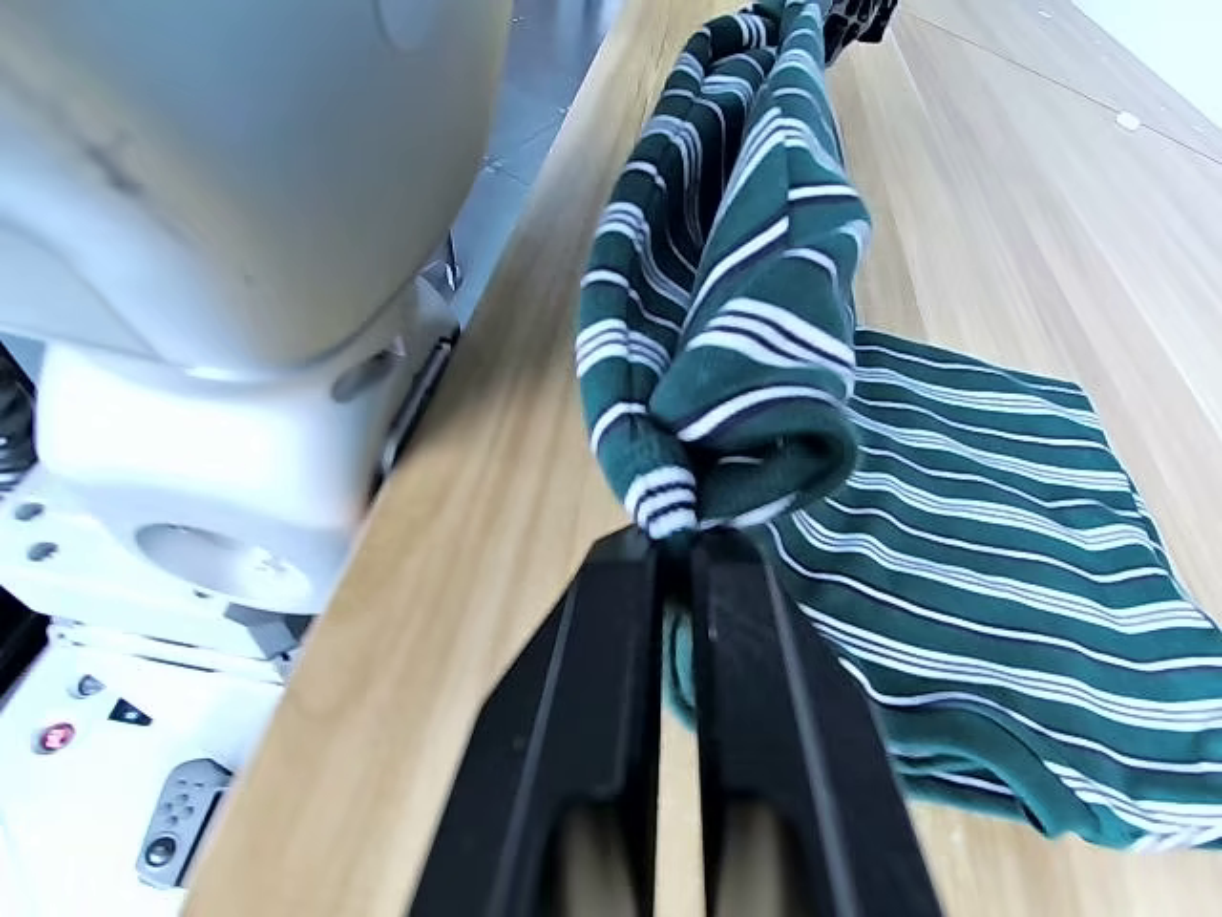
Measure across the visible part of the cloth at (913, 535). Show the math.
Physical size: about 25.6 cm
Opposite edges: (642, 142), (1129, 848)
Size in the image = sqrt((1129 - 642)^2 + (848 - 142)^2) = 858 px
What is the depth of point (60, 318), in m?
0.12
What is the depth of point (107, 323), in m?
0.12
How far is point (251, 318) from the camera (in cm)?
12.1
